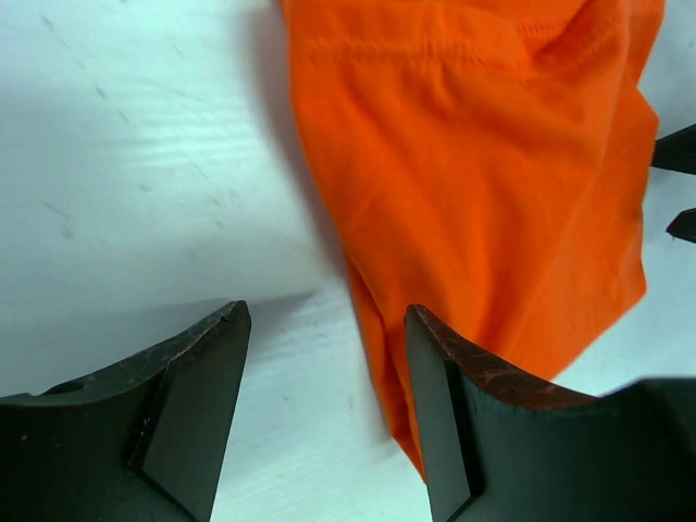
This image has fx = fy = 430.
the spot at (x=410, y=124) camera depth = 0.15 m
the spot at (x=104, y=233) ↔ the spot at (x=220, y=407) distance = 0.06 m
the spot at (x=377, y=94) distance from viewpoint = 0.14 m
